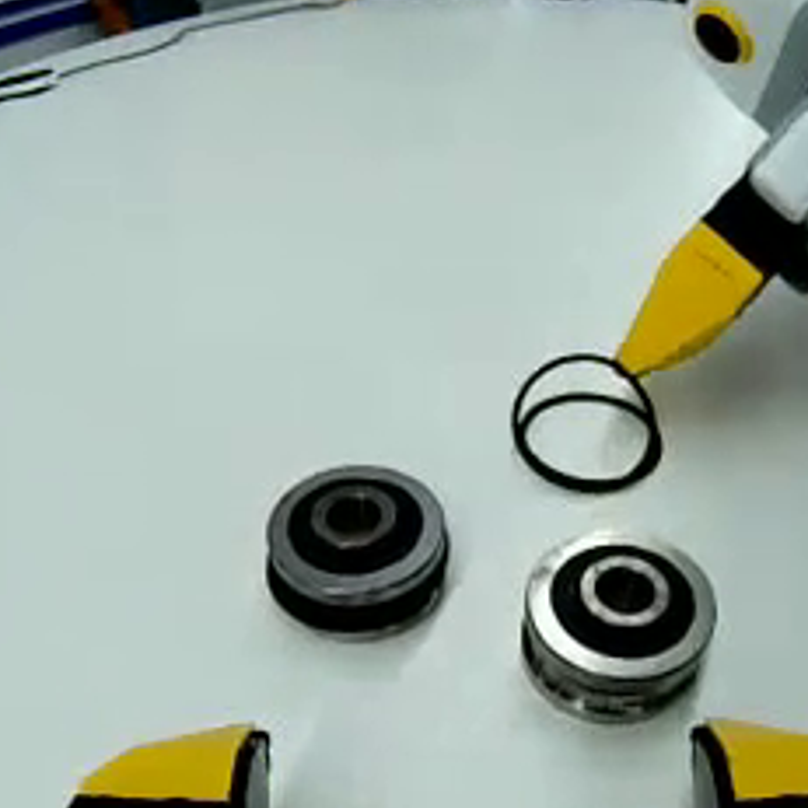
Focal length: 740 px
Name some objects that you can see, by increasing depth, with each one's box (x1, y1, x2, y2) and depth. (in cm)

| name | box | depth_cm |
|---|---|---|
| round metal bearing | [521, 532, 717, 721] | 14.1 |
| round metal bearing | [266, 465, 448, 637] | 15.8 |
| black rubber ring | [266, 553, 448, 637] | 16.1 |

